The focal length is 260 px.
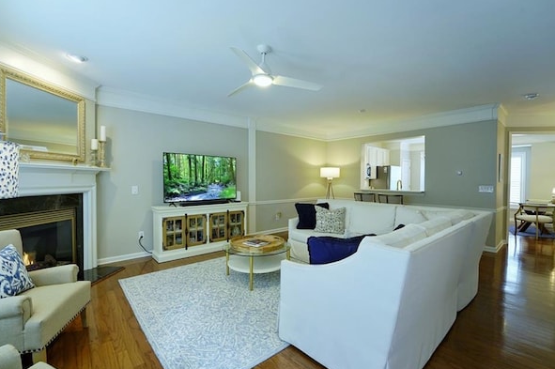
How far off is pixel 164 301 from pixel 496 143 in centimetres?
558

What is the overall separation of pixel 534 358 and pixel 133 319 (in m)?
3.22

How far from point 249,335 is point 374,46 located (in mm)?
2856

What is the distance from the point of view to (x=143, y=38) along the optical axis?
91.9 inches

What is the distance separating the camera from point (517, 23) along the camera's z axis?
6.99 feet

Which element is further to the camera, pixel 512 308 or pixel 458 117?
pixel 458 117

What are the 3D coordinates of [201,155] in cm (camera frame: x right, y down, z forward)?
(-137, -52, 456)

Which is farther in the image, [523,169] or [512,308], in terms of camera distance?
[523,169]

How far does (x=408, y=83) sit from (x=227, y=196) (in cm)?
343

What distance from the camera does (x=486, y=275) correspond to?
11.7 feet

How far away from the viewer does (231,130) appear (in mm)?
5140

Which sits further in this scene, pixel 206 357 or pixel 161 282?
pixel 161 282

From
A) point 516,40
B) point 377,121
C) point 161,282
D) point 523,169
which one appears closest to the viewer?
point 516,40

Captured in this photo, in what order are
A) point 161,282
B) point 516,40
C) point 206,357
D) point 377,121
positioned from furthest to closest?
point 377,121
point 161,282
point 516,40
point 206,357

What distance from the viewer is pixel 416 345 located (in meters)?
1.68

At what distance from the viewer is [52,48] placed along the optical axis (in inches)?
98.8

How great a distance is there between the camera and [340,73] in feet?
10.3

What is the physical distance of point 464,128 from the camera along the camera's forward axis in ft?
15.9

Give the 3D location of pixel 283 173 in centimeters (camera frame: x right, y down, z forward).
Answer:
(13, -27, 611)

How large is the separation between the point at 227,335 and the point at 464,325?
2093mm

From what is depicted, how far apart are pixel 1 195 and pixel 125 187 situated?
2.89m

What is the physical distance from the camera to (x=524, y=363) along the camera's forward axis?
189cm

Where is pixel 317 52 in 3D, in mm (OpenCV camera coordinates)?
(407, -1347, 2601)
